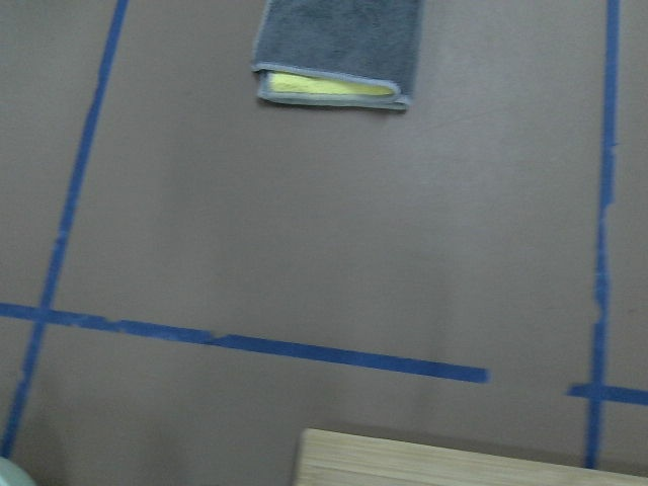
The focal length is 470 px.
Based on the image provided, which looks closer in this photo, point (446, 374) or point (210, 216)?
point (446, 374)

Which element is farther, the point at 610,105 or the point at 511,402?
the point at 610,105

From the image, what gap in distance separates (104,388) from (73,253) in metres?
0.10

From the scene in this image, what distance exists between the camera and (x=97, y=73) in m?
0.38

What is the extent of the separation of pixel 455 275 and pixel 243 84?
0.723 feet

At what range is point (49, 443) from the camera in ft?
1.06

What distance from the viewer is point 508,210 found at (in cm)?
34.2

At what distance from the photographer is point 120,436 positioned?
12.73 inches

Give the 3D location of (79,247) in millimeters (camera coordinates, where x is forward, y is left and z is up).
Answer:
(351, 184, -5)

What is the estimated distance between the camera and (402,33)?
1.171ft

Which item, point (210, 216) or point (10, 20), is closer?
point (210, 216)

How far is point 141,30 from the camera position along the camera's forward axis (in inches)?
15.25

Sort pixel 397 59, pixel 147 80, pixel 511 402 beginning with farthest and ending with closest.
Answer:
1. pixel 147 80
2. pixel 397 59
3. pixel 511 402

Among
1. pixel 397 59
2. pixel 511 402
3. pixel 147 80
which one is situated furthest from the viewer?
pixel 147 80

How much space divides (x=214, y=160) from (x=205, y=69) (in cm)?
7.9

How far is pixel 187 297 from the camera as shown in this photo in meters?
0.34

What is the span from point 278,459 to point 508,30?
365 mm

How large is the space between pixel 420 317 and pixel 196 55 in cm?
27.2

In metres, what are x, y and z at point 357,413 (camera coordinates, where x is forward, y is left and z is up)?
(0.319, -0.022, -0.117)

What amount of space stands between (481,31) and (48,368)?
41.5cm

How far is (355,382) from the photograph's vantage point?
32.4 centimetres

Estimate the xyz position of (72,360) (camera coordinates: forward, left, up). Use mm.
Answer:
(335, 181, -86)

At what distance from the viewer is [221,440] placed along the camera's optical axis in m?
0.32
